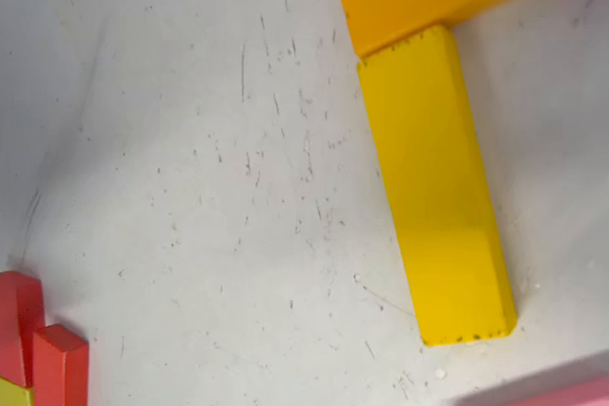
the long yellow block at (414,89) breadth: 1.2 inches
